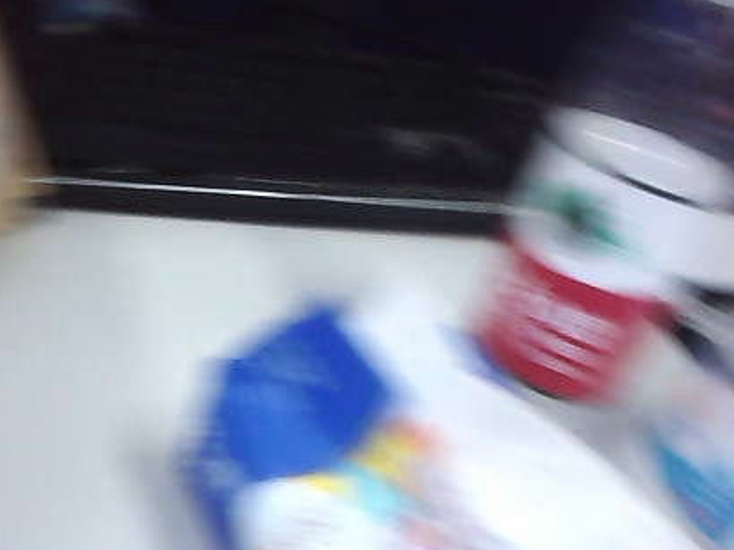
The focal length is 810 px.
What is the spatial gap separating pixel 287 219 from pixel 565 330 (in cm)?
16.9

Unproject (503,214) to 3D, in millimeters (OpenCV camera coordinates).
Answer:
(77, -34, 467)

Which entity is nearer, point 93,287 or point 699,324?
point 93,287

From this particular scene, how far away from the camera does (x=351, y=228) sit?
1.420 ft

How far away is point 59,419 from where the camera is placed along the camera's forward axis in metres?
0.267

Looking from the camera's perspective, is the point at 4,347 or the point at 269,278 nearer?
the point at 4,347

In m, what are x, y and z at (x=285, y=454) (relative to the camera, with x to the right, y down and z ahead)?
(-0.021, 0.047, 0.209)

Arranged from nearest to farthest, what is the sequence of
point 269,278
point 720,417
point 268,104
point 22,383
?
point 22,383, point 720,417, point 269,278, point 268,104

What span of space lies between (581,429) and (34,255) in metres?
0.232

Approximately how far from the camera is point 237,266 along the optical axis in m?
0.371

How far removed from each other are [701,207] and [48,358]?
0.229 metres

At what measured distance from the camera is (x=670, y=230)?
274 millimetres

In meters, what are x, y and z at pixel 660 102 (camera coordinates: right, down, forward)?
(0.093, -0.055, 0.266)

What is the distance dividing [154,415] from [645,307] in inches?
6.96

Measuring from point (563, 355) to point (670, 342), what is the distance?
0.169m

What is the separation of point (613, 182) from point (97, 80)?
0.248 meters

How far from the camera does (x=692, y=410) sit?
350 millimetres

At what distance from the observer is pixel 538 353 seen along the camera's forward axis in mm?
314

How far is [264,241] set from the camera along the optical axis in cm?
39.5

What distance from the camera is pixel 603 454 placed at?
35.4 centimetres

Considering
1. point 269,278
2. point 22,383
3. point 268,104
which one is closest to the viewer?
point 22,383

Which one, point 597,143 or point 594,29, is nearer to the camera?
point 597,143

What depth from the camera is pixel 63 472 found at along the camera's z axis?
251 millimetres
